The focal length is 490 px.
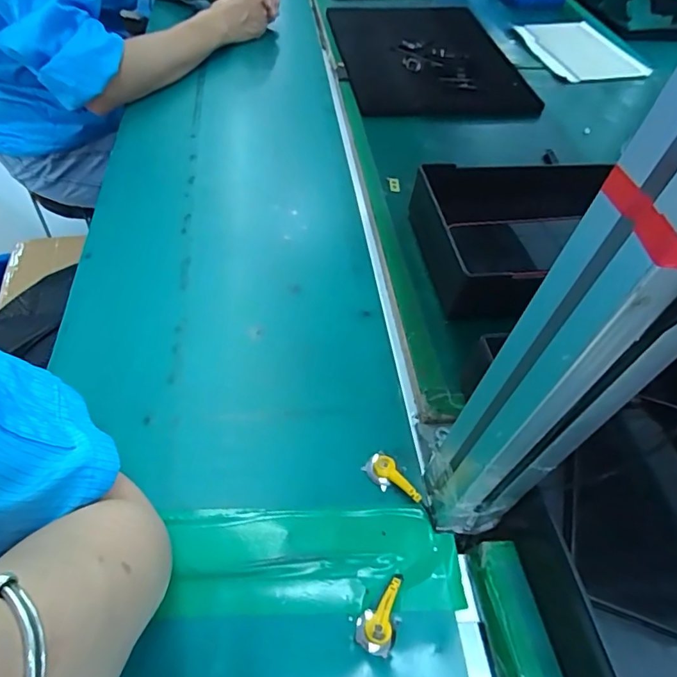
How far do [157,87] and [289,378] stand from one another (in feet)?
1.72

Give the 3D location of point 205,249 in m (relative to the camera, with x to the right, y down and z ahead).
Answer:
(-0.142, -0.095, 0.511)

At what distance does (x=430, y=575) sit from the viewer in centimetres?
33.4

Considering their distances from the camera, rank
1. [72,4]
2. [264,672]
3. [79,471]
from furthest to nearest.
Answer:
[72,4], [264,672], [79,471]

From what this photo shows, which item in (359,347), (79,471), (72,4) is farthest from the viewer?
(72,4)

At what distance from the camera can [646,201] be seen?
0.17m

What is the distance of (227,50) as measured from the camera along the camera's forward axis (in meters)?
0.78

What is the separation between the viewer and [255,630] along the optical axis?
313 mm

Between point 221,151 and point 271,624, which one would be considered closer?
point 271,624

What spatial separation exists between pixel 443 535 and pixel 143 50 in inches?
28.01

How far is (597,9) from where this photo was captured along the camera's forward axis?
0.97 meters

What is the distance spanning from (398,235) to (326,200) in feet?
0.38

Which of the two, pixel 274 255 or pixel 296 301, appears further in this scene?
pixel 274 255

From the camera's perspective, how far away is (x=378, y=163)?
1.995 feet

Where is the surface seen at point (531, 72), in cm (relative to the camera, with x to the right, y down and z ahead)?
(28.4, -39.8, 78.7)

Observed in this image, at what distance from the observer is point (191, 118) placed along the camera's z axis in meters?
0.67

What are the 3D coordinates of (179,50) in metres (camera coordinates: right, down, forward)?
(-0.233, -0.419, 0.698)

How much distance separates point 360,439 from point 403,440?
0.03 meters

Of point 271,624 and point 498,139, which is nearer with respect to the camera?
point 271,624

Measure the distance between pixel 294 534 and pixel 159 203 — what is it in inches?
15.30

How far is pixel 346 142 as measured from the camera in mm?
658

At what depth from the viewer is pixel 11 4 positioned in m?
0.56

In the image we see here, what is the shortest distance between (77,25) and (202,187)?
0.27 meters
